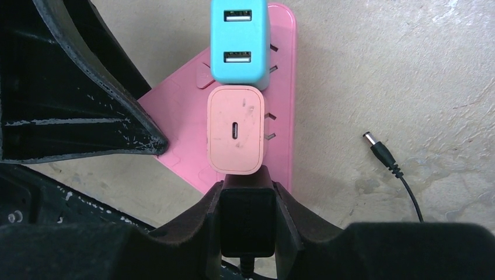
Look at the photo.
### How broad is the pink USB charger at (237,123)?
0.028 m

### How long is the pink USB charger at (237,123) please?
0.042 m

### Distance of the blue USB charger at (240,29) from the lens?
0.111 m

